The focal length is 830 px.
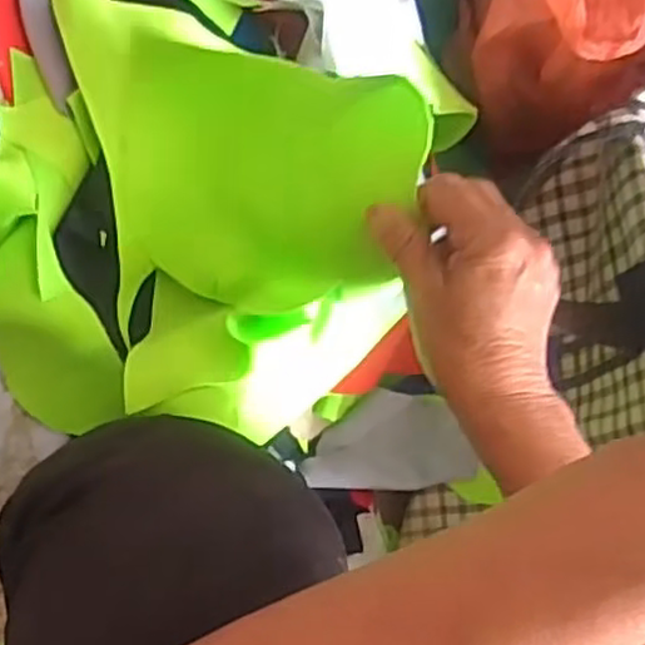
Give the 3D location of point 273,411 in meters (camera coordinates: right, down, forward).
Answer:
(-0.031, 0.056, 0.503)

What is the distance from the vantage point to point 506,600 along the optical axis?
172 mm

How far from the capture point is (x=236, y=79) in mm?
491

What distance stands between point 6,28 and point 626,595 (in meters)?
0.473

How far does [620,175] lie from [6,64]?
1.270ft

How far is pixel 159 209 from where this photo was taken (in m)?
0.511

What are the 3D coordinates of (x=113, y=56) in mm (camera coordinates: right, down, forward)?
(-123, -148, 505)

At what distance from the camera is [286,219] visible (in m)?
0.497

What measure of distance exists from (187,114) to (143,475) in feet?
0.969

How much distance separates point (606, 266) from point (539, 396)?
0.776 ft

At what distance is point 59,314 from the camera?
487mm

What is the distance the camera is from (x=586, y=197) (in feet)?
2.175

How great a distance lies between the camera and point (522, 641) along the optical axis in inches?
6.70

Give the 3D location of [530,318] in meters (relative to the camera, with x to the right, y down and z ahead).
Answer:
(0.095, 0.002, 0.416)

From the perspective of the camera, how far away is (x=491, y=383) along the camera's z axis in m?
0.396

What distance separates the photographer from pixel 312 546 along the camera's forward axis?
0.815ft

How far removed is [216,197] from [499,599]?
37.1cm

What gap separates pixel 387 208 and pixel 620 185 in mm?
228
